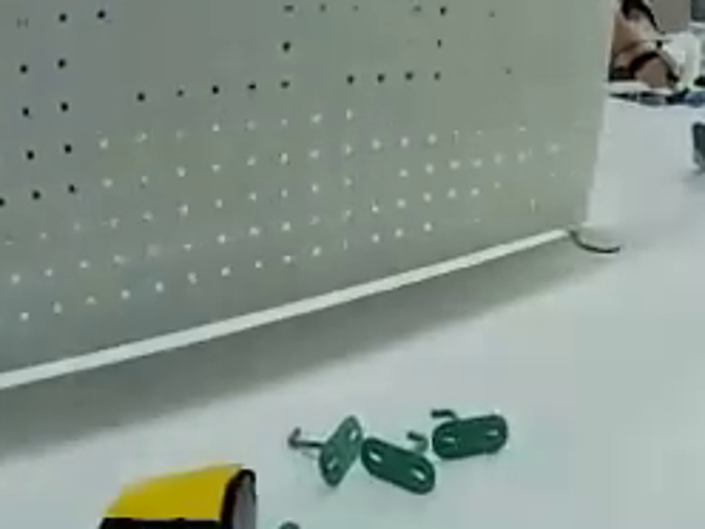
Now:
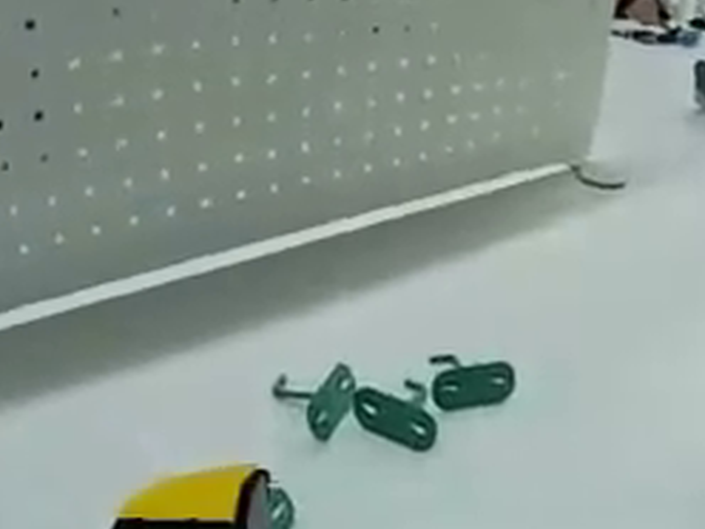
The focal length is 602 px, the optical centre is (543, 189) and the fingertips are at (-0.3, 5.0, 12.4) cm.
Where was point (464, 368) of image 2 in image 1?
[461, 421]
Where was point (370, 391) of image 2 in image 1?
[376, 441]
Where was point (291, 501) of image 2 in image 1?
out of view
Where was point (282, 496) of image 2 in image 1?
out of view
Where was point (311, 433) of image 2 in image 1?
[322, 479]
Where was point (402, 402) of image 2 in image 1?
[404, 451]
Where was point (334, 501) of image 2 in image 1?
out of view
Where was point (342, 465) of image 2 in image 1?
[351, 508]
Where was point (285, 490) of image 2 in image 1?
[298, 526]
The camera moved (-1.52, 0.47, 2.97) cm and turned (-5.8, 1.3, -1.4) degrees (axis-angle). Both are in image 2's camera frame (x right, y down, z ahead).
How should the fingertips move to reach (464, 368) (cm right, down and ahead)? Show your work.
Same point in image 1: (461, 421)
Lens distortion: too large to triangulate
Depth ≈ 29.3 cm
Right of the camera ≈ -4.0 cm
Down from the camera ≈ 9.0 cm
From the fingertips = (right, down, depth) - fingertips = (-4.0, 9.0, 29.3) - (-0.3, 5.0, 12.4) = (-3.7, 4.0, 16.9) cm
If I closed now, would that point be between the fingertips? no
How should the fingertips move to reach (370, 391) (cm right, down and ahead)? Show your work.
Same point in image 1: (376, 441)
Lens distortion: too large to triangulate
Depth ≈ 26.7 cm
Right of the camera ≈ -8.2 cm
Down from the camera ≈ 9.6 cm
From the fingertips = (right, down, depth) - fingertips = (-8.2, 9.6, 26.7) - (-0.3, 5.0, 12.4) = (-7.9, 4.6, 14.3) cm
If I closed now, would that point be between the fingertips? no
